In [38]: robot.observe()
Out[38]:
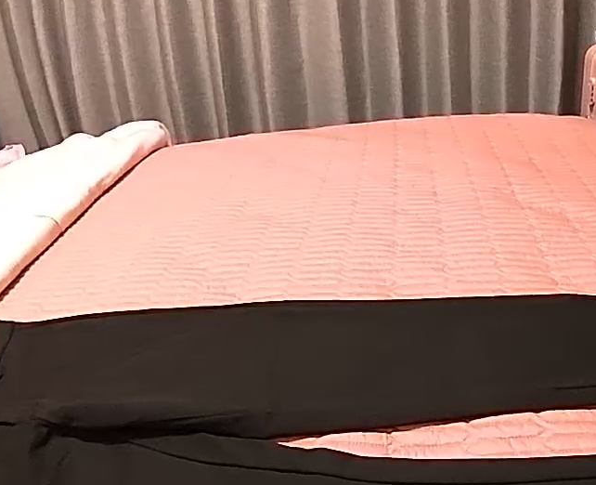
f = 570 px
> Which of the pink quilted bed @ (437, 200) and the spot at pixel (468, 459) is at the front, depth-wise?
The spot at pixel (468, 459), by the look of it.
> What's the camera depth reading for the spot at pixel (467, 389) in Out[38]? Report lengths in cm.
48.3 cm.
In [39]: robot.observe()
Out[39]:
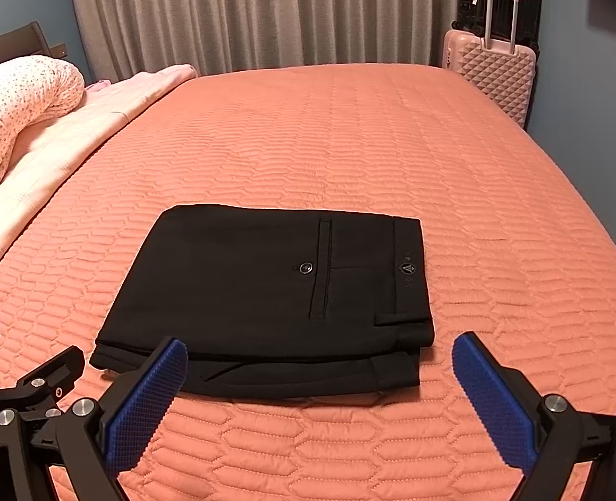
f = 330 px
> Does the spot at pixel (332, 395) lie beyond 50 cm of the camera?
no
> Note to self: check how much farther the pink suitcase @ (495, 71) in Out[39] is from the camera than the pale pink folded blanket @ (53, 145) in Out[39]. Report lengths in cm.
About 39.0 cm further away.
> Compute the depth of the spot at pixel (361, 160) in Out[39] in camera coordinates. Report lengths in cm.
Estimated at 56.3 cm.
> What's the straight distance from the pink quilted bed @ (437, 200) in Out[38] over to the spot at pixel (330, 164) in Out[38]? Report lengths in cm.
29.2 cm or so.
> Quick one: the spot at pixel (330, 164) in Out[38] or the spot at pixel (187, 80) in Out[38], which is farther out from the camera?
The spot at pixel (187, 80) in Out[38] is further away.
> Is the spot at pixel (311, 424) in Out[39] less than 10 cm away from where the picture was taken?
no
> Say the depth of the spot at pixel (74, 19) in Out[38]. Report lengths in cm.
Approximately 177.5 cm.
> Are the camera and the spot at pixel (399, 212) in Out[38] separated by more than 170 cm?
no
